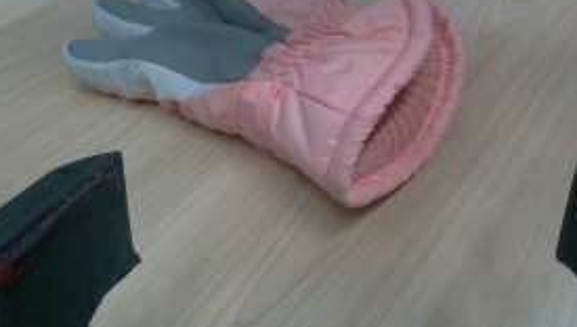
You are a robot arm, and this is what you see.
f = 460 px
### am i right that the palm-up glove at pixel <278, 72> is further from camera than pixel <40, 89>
nope

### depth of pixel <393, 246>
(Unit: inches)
6.2 inches

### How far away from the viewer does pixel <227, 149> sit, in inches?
7.9 inches

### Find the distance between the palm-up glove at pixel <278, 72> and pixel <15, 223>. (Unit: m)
0.119 metres

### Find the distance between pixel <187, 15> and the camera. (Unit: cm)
23.5 centimetres

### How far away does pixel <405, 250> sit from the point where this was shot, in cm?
15.6 centimetres

